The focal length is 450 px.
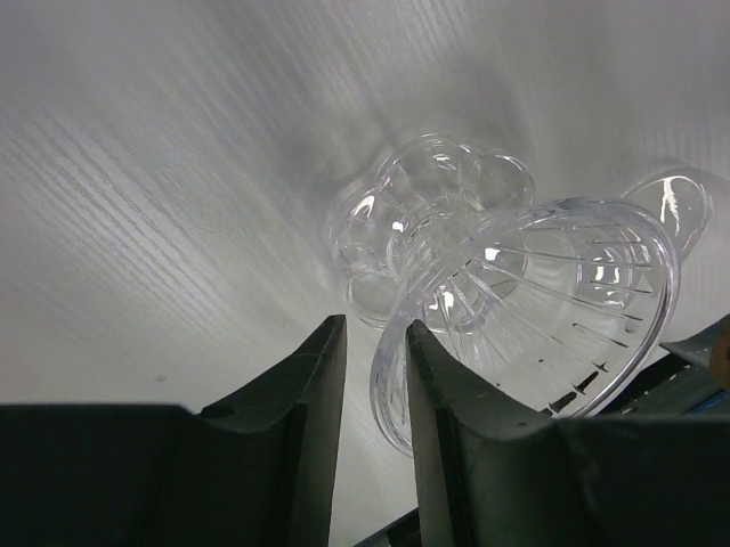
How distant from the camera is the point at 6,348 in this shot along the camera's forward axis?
0.174 m

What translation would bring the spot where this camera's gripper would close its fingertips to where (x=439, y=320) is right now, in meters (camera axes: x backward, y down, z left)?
(-0.060, 0.003, -0.031)

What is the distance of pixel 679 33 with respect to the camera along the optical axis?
0.185 m

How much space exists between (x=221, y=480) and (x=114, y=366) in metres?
0.177

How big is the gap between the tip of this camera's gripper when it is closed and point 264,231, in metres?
0.064

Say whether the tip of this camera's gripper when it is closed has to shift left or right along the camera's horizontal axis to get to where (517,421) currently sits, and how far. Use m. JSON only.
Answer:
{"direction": "right", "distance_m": 0.022}

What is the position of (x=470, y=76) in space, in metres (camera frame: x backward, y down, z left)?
(-0.170, -0.076, -0.038)

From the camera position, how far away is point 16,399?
18.7 cm

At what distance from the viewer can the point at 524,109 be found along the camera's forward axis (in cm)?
18.3

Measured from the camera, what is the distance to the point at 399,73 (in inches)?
6.36

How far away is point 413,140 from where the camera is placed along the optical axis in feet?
0.580

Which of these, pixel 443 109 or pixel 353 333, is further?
pixel 353 333

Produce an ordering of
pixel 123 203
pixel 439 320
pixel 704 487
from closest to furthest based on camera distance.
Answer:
pixel 704 487 → pixel 123 203 → pixel 439 320

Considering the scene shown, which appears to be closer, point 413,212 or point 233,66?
point 233,66

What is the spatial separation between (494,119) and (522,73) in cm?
2.0

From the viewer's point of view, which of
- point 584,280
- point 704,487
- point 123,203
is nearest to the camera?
point 704,487

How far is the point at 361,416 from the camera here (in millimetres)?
257

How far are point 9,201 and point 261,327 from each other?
0.103 meters

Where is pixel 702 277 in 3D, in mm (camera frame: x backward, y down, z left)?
(-281, 2, -211)

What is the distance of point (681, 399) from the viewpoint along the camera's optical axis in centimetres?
35.3

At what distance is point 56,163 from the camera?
0.146 meters

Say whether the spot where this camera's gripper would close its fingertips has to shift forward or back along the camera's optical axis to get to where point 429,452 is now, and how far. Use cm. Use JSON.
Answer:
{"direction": "back", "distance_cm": 6.7}

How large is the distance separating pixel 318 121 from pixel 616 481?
154 millimetres

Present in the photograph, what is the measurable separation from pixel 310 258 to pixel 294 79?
72 mm

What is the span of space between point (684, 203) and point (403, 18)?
0.620 feet

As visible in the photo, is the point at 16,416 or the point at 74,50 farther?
the point at 74,50

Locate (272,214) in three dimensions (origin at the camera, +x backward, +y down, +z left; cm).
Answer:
(-17.6, -2.4, 3.9)
